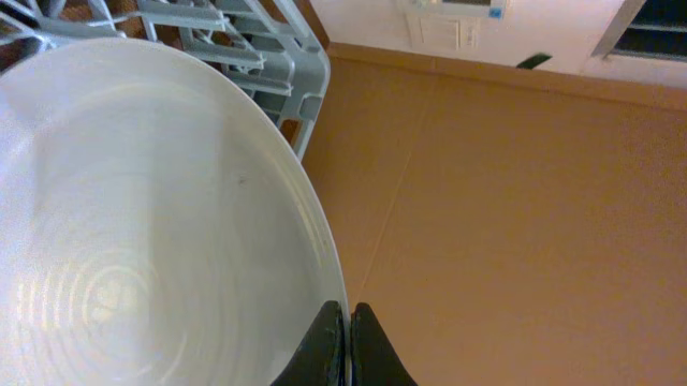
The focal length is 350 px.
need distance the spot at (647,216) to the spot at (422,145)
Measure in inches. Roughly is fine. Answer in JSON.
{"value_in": 11}

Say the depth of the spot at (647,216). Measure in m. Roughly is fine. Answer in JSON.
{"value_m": 0.40}

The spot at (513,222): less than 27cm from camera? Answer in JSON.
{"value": false}

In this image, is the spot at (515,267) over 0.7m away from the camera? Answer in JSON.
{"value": false}

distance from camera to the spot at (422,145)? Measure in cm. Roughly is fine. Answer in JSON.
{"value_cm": 48}

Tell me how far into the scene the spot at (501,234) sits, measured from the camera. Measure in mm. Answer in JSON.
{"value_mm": 423}

